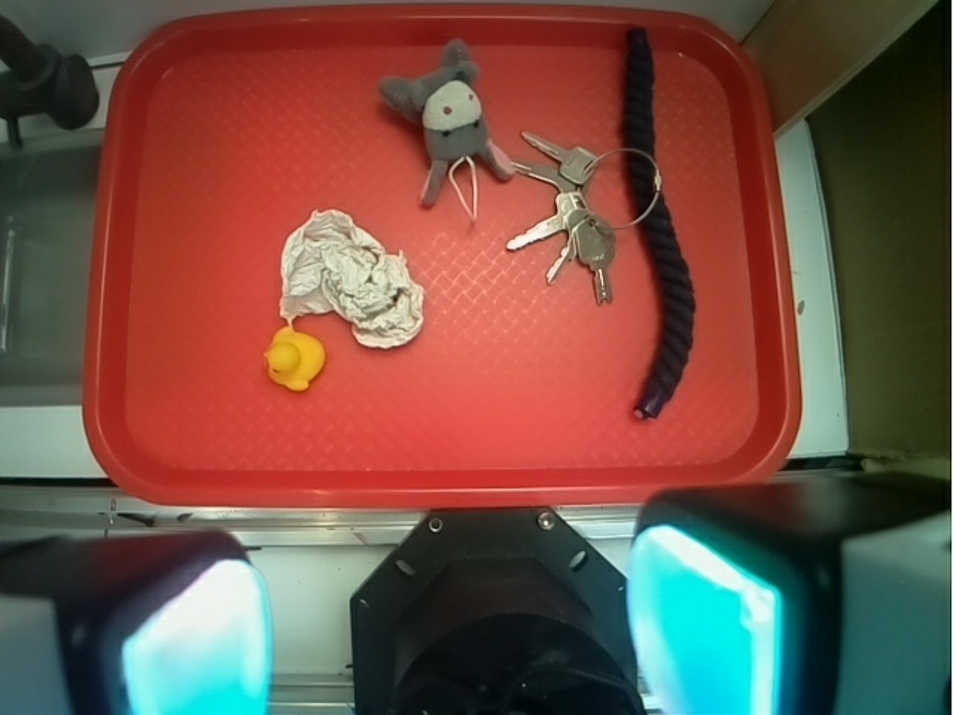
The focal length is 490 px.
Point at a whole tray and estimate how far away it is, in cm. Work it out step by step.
Pixel: (448, 432)
Edge pixels: (93, 262), (786, 251)
Apparent span = sqrt((786 - 93)^2 + (262 - 251)^2) = 693 px
Real span: about 42.3 cm
Distance = focal length * real span / apparent span = 490 * 42.3 / 693 = 29.9 cm
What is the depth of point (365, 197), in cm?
30.3
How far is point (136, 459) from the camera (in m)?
0.29
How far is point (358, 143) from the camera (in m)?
0.31
